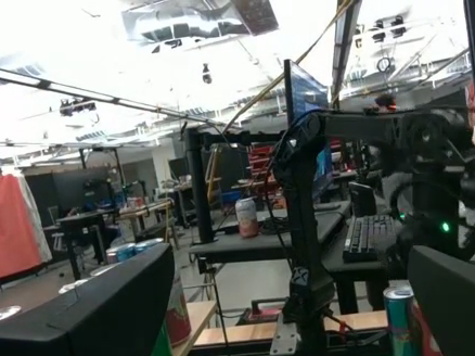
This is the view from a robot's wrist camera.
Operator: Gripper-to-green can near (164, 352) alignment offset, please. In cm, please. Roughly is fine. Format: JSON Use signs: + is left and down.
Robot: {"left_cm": 13, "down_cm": 29}
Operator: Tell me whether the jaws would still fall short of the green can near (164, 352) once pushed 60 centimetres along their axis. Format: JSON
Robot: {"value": false}
